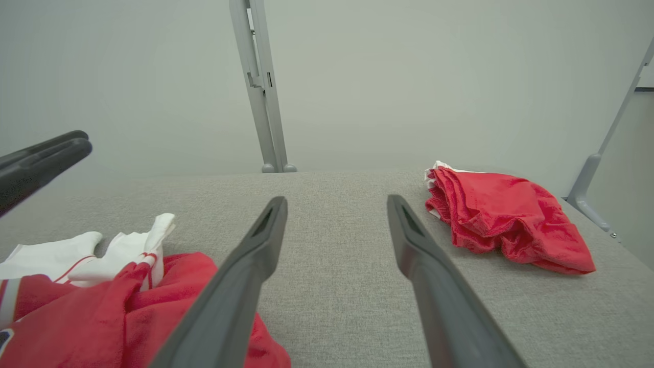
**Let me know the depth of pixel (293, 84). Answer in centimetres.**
That's 64.7 cm.

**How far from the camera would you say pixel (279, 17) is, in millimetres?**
574 mm, roughly.

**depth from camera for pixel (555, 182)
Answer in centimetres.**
Roughly 75.3 cm from the viewpoint.

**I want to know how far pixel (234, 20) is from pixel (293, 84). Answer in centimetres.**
It comes to 19.5 cm.

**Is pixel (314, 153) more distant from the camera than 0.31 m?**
Yes

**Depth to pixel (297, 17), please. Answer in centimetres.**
57.2 cm or so.

